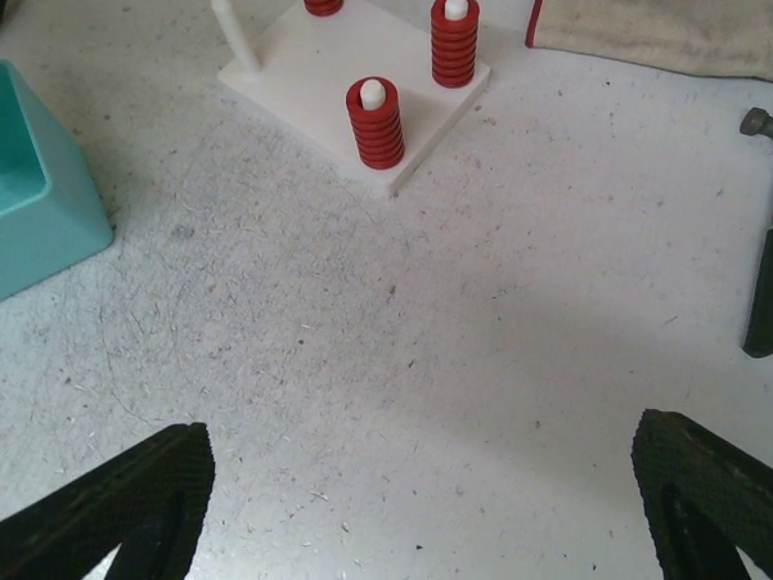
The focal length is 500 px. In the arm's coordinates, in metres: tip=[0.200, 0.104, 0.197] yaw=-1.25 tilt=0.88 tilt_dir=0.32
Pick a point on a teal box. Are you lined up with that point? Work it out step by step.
Teal box: at (53, 216)
Where the gripper would land if lowered vertically: (418, 470)
Error right in the image ≈ -0.201 m
Error up in the image ≈ 0.129 m
Image right, in the arm's axes = (cos(yaw), sin(yaw)) = (cos(-1.25), sin(-1.25)) = (0.315, -0.949)
Image up, in the arm's axes = (-sin(yaw), cos(yaw)) = (0.949, 0.315)
Move = error right · image right + error up · image up = -0.201 · (0.315, -0.949) + 0.129 · (0.949, 0.315) = (0.059, 0.231) m
New position = tip + move = (0.200, 0.104) + (0.059, 0.231) = (0.259, 0.335) m
Distance to move = √(0.059² + 0.231²) = 0.238 m
Lined up (within 0.02 m)? 0.238 ≥ 0.02, so no
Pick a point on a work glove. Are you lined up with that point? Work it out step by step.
Work glove: at (704, 19)
Where the gripper would land if lowered vertically: (418, 470)
Error right in the image ≈ 0.204 m
Error up in the image ≈ 0.294 m
Image right, in the arm's axes = (cos(yaw), sin(yaw)) = (cos(-1.25), sin(-1.25)) = (0.315, -0.949)
Image up, in the arm's axes = (-sin(yaw), cos(yaw)) = (0.949, 0.315)
Move = error right · image right + error up · image up = 0.204 · (0.315, -0.949) + 0.294 · (0.949, 0.315) = (0.343, -0.101) m
New position = tip + move = (0.200, 0.104) + (0.343, -0.101) = (0.543, 0.003) m
Distance to move = √(0.343² + (-0.101)²) = 0.358 m
Lined up (within 0.02 m)? 0.358 ≥ 0.02, so no
